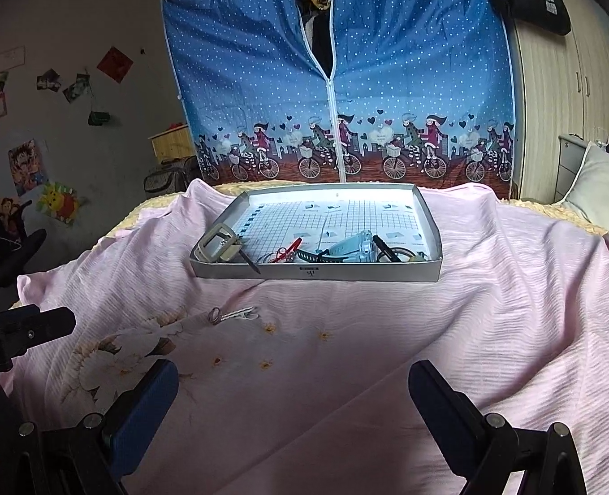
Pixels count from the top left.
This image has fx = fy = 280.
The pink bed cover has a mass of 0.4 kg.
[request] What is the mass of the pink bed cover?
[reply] The mass of the pink bed cover is 0.4 kg.
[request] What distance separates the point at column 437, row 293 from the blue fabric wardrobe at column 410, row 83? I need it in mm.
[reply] 927 mm
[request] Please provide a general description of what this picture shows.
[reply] The picture shows a bedroom in which a shallow grey box holding assorted small items rests on a bed with a pink cover, with gripper fingers visible in the foreground and a patterned blue fabric hanging behind.
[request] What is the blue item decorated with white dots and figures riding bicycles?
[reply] It is a fabric wardrobe cover with a zipper.
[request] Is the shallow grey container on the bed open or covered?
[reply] It is open.
